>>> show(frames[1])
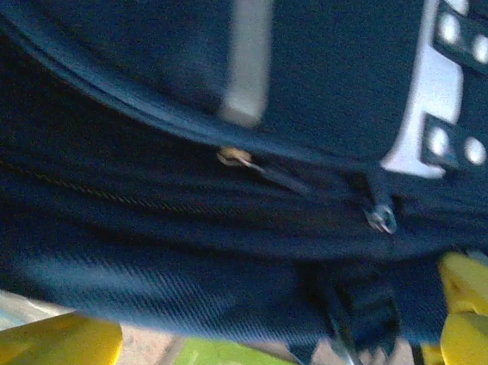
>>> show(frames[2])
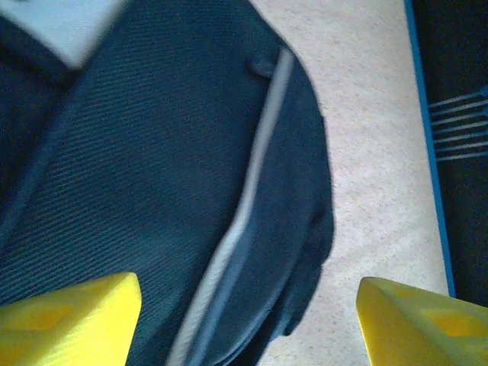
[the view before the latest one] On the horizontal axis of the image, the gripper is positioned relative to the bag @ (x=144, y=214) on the right.
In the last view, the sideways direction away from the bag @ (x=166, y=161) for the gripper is right.
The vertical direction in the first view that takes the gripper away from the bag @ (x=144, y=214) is down.
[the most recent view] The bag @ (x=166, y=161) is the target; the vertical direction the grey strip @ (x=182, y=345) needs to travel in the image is up.
